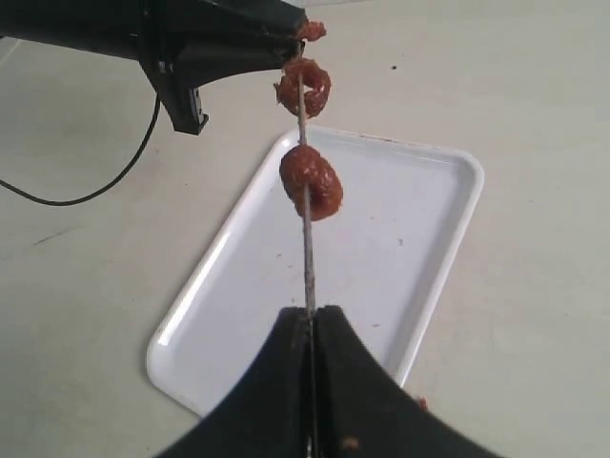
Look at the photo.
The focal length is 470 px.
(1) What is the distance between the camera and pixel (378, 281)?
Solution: Approx. 0.343 m
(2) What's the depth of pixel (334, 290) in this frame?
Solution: Approx. 0.351 m
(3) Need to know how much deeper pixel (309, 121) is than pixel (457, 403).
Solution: Approx. 0.171 m
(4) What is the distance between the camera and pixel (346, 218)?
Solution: Approx. 0.382 m
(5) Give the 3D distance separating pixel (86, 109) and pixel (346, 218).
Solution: Approx. 0.412 m
